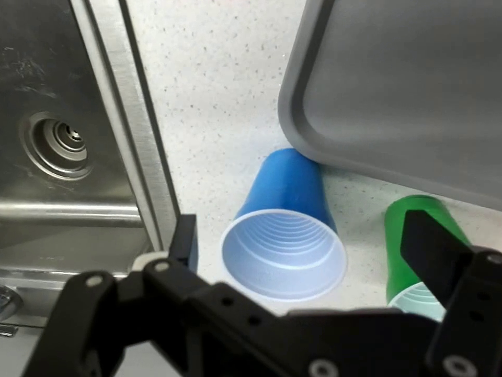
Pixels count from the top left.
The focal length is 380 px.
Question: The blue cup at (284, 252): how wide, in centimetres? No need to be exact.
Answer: approximately 8 centimetres

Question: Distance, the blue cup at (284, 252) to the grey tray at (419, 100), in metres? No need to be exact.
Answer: approximately 0.17 metres

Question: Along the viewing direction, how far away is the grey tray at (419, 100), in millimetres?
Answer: approximately 307 millimetres

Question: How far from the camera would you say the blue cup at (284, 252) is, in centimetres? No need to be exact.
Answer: approximately 33 centimetres

